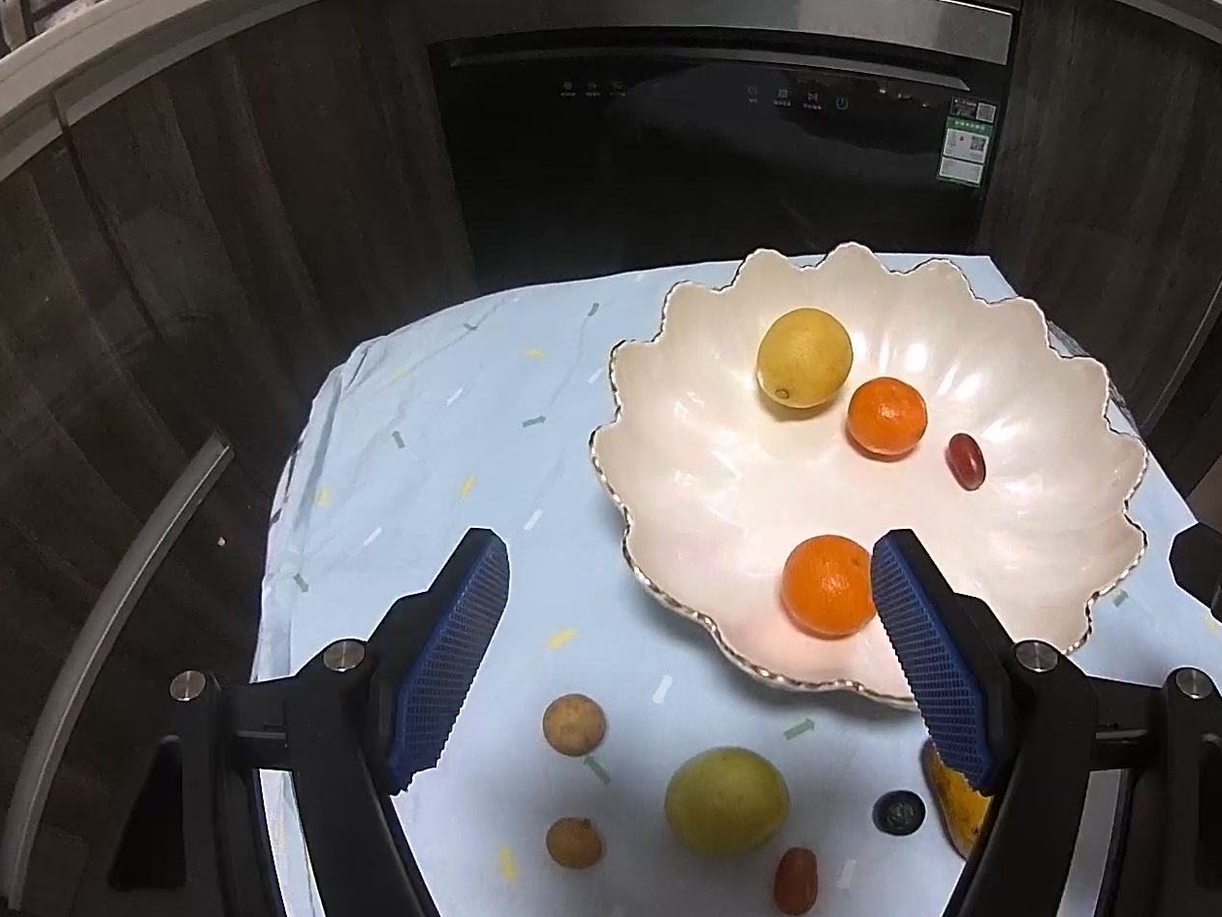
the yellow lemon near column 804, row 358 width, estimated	0.05 m
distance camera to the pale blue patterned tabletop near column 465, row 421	0.36 m
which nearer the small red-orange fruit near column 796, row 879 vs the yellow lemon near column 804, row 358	the small red-orange fruit
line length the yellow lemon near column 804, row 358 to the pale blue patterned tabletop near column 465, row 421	0.21 m
